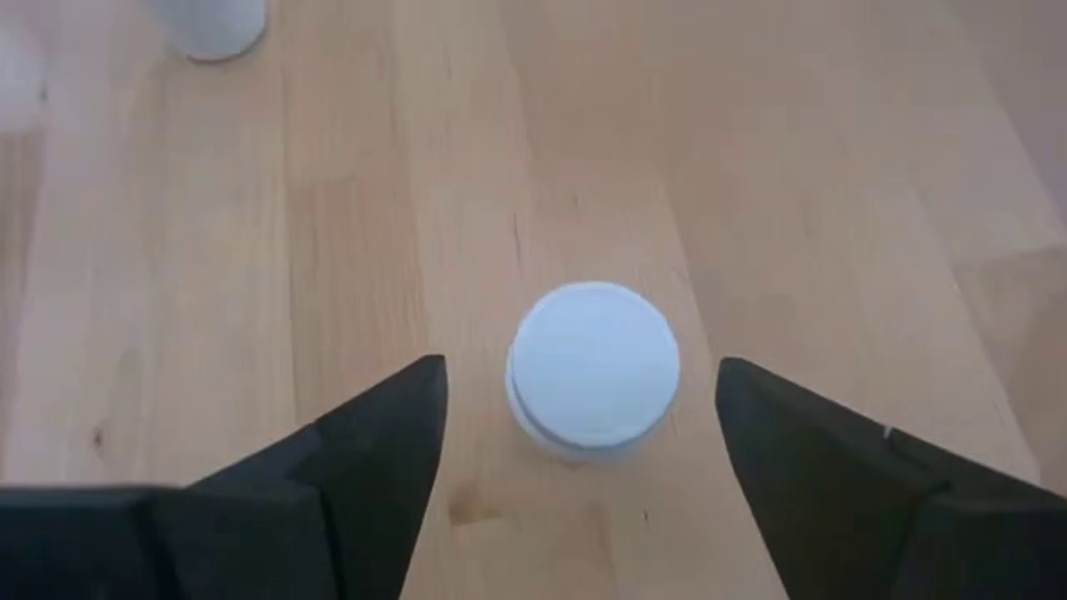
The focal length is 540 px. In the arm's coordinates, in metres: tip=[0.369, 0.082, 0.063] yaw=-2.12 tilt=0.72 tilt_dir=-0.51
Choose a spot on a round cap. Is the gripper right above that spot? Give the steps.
Round cap: at (592, 362)
Spot straight below the gripper: (584, 391)
Gap right in the picture ≈ 0.002 m
Gap up in the picture ≈ 0.005 m
Picture right, in the arm's axes = (cos(yaw), sin(yaw)) = (cos(-2.12), sin(-2.12)) = (-0.522, -0.853)
Picture up, in the arm's axes = (-sin(yaw), cos(yaw)) = (0.853, -0.522)
Move = gap right × picture right + gap up × picture up = 0.002 × (-0.522, -0.853) + 0.005 × (0.853, -0.522) = (0.003, -0.004) m
Target = tip + move = (0.369, 0.082) + (0.003, -0.004) = (0.372, 0.078) m
Length of the move = √(0.003² + (-0.004)²) = 0.005 m
Lined up (within 0.02 m)? 0.005 < 0.02, so yes
